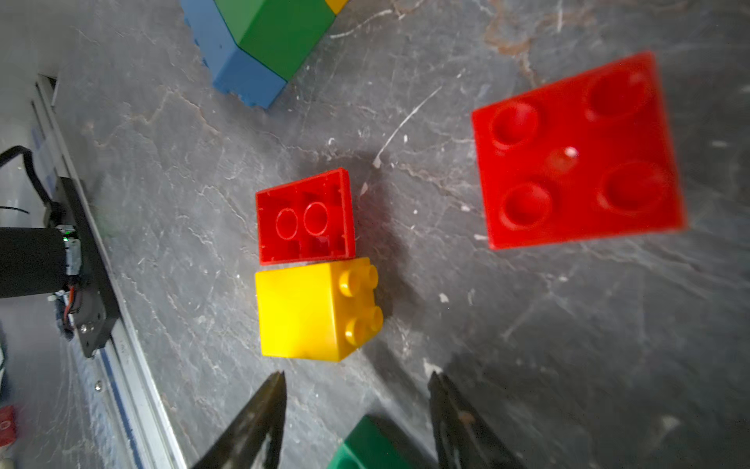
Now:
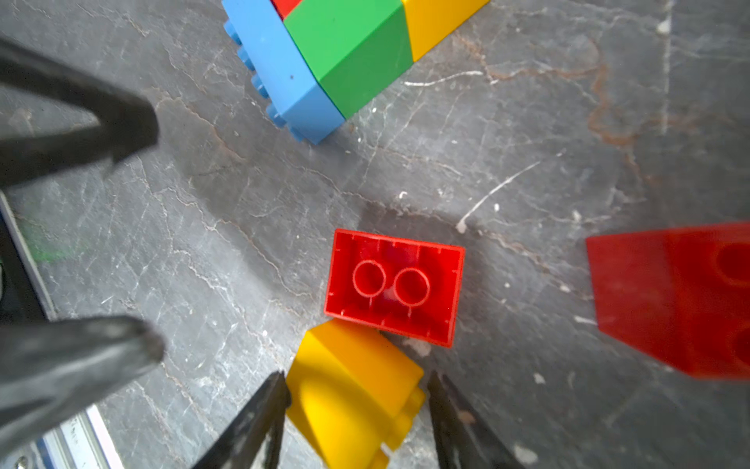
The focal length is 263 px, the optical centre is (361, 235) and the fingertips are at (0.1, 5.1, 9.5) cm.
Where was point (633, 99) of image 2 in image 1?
[528, 2]
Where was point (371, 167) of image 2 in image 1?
[307, 121]
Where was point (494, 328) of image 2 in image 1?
[405, 253]
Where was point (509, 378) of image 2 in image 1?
[418, 299]
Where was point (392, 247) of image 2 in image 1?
[298, 189]
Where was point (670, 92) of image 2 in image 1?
out of view
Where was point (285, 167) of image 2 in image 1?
[246, 133]
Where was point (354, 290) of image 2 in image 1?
[278, 237]
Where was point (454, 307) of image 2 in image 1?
[345, 221]
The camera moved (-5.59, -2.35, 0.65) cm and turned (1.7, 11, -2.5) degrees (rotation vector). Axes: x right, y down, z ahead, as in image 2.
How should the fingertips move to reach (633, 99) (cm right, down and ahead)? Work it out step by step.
Match in image 1: (528, 2)
Lens distortion: small
Without the rotation = (528, 2) rotated by (-1.7, -11, 2.5) degrees = (470, 42)
Disparity in x = 470 - 633 = -163 px
Pixels from centre = 470 - 361 = 109 px
Depth = (focal length · move right - pixels from centre · move ahead) / disparity = (263 · (-5.59) - 109 · 0.65) / (-163) = (-1470.17 - 70.85) / (-163) = -1541.02 / (-163) = 9.5 cm
Right of the camera ≈ 9.9 cm
Down from the camera ≈ -4.5 cm
Offset = (right, down, depth) - fingertips = (9.9, -4.5, 9.5) - (0.1, 5.1, 9.5) = (9.8, -9.6, 0.0) cm
Would the fingertips close on that exact spot? no
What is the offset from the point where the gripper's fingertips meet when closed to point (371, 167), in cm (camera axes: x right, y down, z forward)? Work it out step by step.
Match in image 1: (307, 121)
Lens distortion: small
Without the rotation = (307, 121) rotated by (-1.7, -11, 2.5) degrees = (258, 120)
Disparity in x = 258 - 371 = -113 px
Pixels from centre = 258 - 361 = -103 px
Depth = (focal length · move right - pixels from centre · move ahead) / disparity = (263 · (-5.59) - (-103) · 0.65) / (-113) = (-1470.17 - (-66.95)) / (-113) = -1403.22 / (-113) = 12.4 cm
Right of the camera ≈ 0.5 cm
Down from the camera ≈ -3.0 cm
Offset = (right, down, depth) - fingertips = (0.5, -3.0, 12.4) - (0.1, 5.1, 9.5) = (0.4, -8.1, 2.9) cm
Would the fingertips close on that exact spot? no
